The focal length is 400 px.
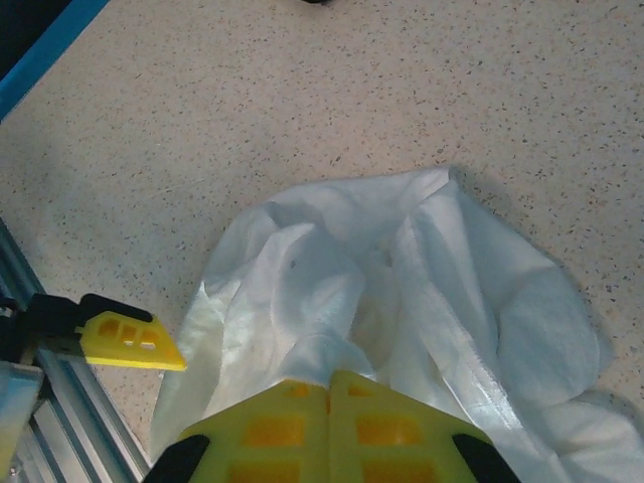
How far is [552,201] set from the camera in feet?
0.927

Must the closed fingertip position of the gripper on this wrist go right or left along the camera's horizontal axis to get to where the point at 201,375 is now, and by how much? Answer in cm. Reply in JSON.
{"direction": "left", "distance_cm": 8.9}

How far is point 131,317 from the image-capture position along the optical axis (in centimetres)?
22.1

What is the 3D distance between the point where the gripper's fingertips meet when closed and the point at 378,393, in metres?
0.019

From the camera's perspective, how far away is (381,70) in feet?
1.148

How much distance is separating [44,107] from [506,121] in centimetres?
51.9

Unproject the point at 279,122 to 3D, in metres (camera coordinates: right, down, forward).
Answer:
(-0.041, -0.116, 0.369)

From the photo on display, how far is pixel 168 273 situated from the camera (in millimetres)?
365

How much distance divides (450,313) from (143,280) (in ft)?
0.955

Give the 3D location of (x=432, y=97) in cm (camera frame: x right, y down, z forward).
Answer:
(9.1, -12.5, 33.0)

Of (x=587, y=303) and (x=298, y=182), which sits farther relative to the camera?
(x=298, y=182)

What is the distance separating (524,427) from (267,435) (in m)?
0.173

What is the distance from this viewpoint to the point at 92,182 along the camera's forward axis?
0.422 m

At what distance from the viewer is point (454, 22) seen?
13.37 inches

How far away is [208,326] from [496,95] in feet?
0.936

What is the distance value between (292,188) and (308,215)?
0.034 meters

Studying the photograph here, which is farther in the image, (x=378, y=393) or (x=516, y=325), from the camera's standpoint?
(x=516, y=325)

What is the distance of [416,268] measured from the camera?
0.723ft

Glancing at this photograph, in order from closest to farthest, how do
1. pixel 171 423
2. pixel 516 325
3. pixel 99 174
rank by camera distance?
pixel 516 325, pixel 171 423, pixel 99 174

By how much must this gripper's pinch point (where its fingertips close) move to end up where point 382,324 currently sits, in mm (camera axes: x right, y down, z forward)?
(35, 14, 148)

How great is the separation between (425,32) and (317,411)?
0.363 meters

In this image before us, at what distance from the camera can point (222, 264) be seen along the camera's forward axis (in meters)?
0.332

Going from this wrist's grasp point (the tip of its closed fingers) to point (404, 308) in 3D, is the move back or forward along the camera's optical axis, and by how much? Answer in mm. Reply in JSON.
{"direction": "forward", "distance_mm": 127}

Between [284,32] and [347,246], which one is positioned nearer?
[347,246]

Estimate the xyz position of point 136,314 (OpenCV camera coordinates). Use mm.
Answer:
(-107, 39, 223)

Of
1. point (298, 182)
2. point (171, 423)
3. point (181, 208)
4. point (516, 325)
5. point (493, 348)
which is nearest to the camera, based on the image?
point (493, 348)

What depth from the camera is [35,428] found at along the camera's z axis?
0.368m
